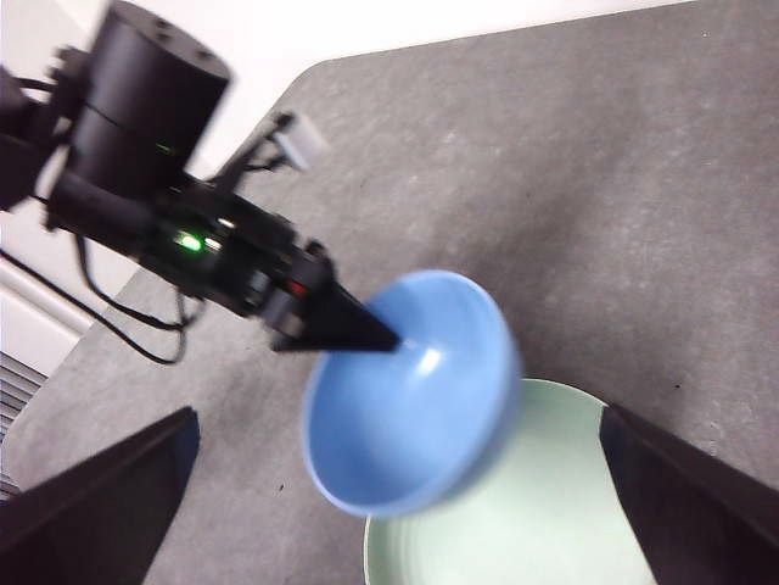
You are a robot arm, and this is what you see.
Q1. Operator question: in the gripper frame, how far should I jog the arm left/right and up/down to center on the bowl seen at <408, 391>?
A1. right 0.2 in and down 4.6 in

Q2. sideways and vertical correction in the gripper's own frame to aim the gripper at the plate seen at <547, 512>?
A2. right 3.7 in and down 7.4 in

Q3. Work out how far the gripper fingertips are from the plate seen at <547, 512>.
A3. about 10.7 in

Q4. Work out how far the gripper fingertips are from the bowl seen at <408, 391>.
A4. about 9.2 in

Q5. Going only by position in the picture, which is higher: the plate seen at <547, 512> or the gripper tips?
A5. the gripper tips

